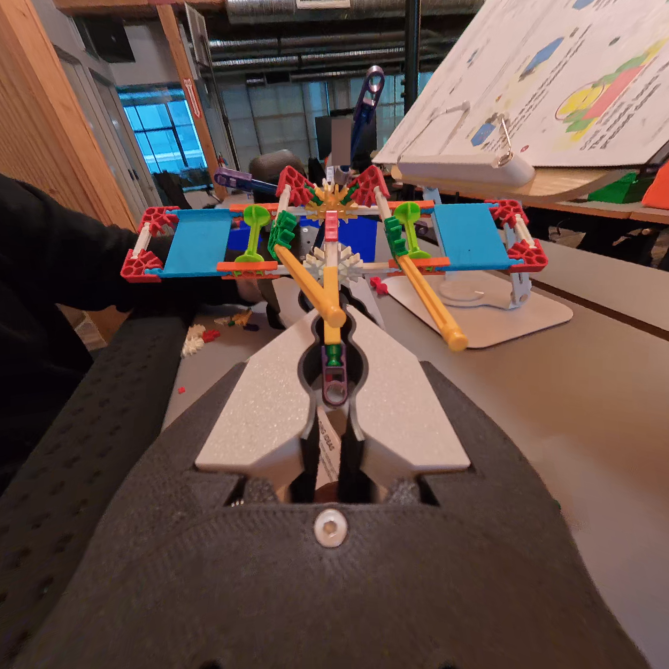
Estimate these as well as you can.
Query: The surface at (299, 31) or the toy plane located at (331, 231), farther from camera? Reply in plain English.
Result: Measured from the camera, the farther of the surface at (299, 31) and the toy plane located at (331, 231) is the surface at (299, 31).
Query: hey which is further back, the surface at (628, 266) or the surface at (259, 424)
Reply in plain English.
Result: Comparing the surface at (259, 424) and the surface at (628, 266), the more distant object is the surface at (628, 266).
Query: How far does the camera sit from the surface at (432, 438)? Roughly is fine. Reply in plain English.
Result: The camera sees the surface at (432, 438) at a depth of 7cm.
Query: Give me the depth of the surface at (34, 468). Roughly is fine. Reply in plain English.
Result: From the lens, the surface at (34, 468) is about 22cm away.
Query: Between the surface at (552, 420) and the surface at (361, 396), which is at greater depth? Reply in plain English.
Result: Of the surface at (552, 420) and the surface at (361, 396), the one farther from the camera is the surface at (552, 420).
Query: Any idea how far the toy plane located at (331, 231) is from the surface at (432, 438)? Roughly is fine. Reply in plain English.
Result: The straight-line distance between the toy plane located at (331, 231) and the surface at (432, 438) is 12cm.
